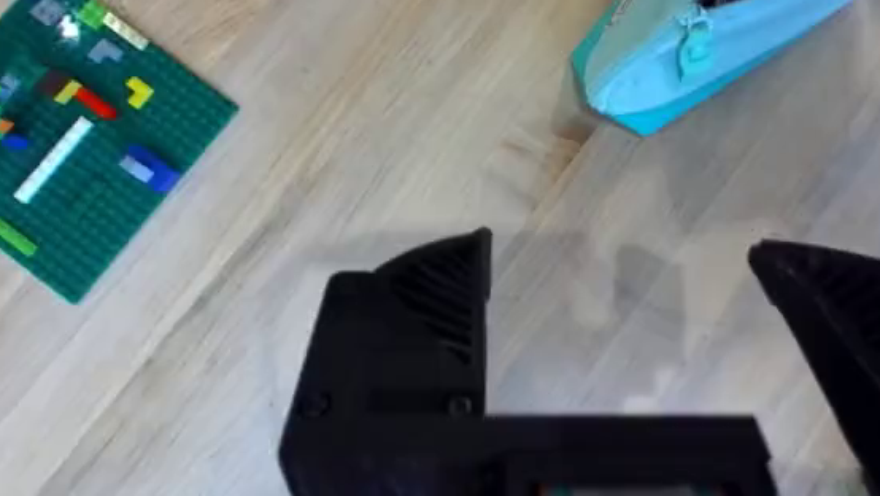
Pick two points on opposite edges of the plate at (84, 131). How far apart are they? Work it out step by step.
True size ≈ 6.7 cm
Edge pixels: (19, 200), (88, 119)
Size in the image = √((88 − 19)² + (200 − 119)²) = 106 px
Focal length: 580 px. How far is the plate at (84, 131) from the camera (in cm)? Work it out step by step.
Depth = focal length × true size / size in the image = 580 × 6.7 / 106 = 36.7 cm
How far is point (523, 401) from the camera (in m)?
0.367
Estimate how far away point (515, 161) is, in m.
0.386
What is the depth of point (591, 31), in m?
0.385
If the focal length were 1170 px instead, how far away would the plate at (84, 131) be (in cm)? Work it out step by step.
Depth = focal length × true size / size in the image = 1170 × 6.7 / 106 = 74.0 cm
